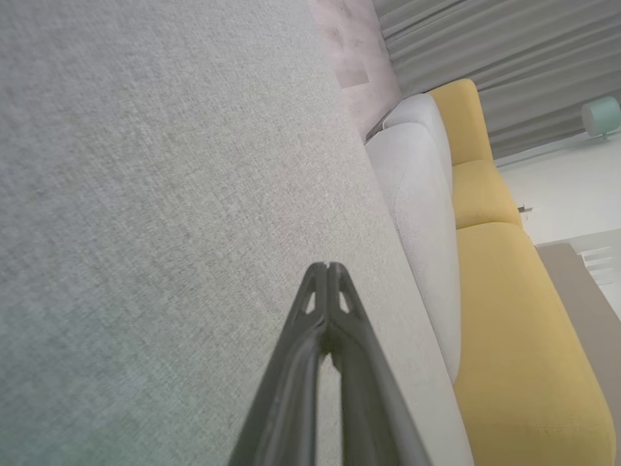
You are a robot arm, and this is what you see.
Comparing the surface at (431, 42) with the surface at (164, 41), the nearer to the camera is the surface at (164, 41).
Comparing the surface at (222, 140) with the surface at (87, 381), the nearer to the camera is the surface at (87, 381).
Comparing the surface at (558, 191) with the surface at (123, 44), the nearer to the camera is the surface at (123, 44).
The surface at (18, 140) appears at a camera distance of 0.109 metres.
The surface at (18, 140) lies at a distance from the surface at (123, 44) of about 0.078 metres.
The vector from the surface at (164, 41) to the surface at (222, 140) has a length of 0.061 metres.
